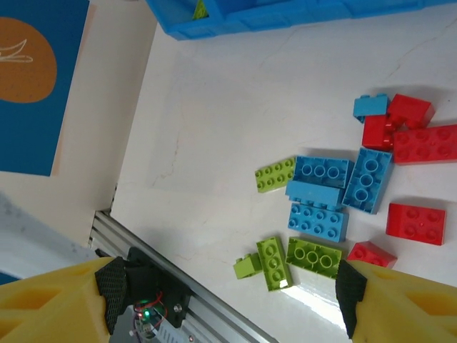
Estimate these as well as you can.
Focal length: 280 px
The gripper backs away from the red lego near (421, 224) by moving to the left.
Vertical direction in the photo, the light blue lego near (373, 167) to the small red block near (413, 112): up.
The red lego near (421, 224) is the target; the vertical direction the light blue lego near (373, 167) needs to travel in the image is down.
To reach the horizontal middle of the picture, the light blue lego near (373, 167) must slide left.
